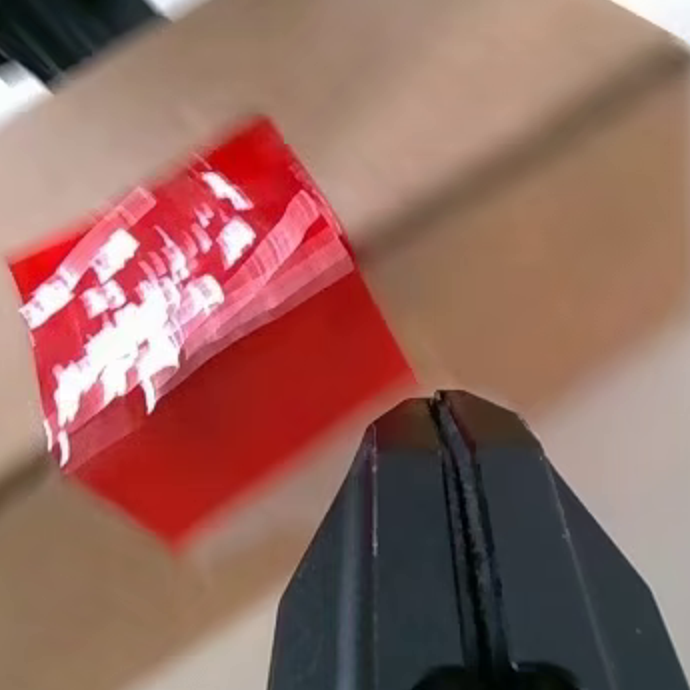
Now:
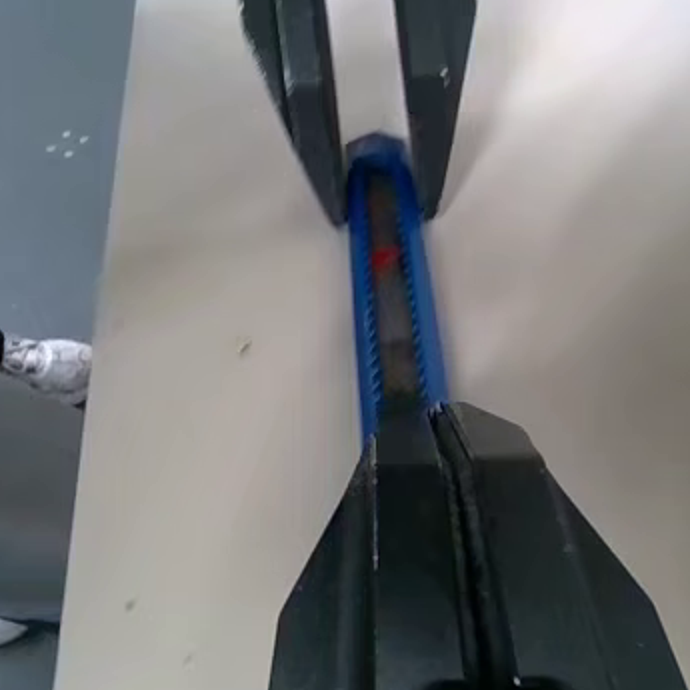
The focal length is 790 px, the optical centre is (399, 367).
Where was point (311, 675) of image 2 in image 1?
on the gripper
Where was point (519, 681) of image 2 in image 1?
on the gripper
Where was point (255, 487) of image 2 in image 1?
out of view
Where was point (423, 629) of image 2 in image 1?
on the gripper
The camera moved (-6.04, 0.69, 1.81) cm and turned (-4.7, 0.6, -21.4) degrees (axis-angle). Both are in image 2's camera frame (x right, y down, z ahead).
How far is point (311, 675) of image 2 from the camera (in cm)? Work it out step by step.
Match in image 1: it moves with the camera, so can't triangulate
Depth ≈ 5.9 cm
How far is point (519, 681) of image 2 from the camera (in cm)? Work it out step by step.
Match in image 1: it moves with the camera, so can't triangulate
Depth ≈ 5.8 cm
